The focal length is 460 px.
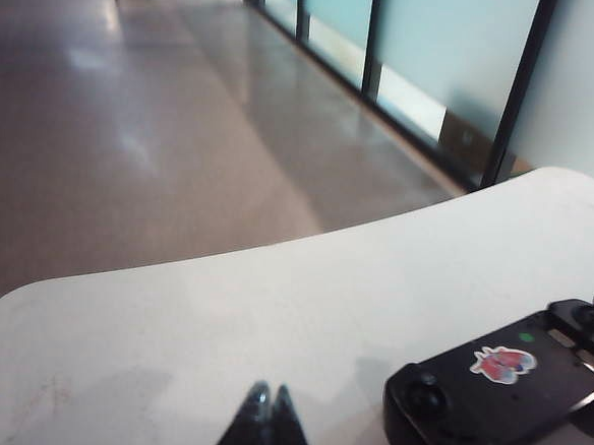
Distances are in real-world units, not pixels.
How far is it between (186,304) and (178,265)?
54 millimetres

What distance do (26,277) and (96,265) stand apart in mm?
211

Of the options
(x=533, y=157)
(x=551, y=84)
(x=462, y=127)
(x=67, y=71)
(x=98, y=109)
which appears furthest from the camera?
(x=67, y=71)

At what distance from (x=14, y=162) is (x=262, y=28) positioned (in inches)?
105.99

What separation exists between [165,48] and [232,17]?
1.126 meters

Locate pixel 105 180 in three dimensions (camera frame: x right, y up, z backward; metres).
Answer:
(-0.843, 0.186, -2.080)

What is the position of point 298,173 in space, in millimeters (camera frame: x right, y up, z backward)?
(7, 234, -2184)

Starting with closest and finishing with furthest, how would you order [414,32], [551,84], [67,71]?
[551,84]
[414,32]
[67,71]

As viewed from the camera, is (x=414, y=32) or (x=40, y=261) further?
(x=414, y=32)

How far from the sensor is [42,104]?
2701 mm

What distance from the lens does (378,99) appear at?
2.810 meters

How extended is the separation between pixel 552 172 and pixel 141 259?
1.381 metres

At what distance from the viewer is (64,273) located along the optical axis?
159.2cm

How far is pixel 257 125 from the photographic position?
8.494ft

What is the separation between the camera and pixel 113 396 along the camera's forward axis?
1.122 ft

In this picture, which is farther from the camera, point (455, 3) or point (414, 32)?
point (414, 32)

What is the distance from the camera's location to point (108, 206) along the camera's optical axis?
1.913 m

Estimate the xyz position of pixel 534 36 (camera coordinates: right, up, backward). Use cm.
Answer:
(83.2, 65.4, -159.1)

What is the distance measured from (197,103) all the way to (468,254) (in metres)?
2.562

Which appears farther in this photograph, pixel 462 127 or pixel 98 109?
pixel 98 109

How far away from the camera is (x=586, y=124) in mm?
1478

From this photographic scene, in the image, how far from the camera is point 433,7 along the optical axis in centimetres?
214.3

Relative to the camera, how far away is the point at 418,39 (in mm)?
2297
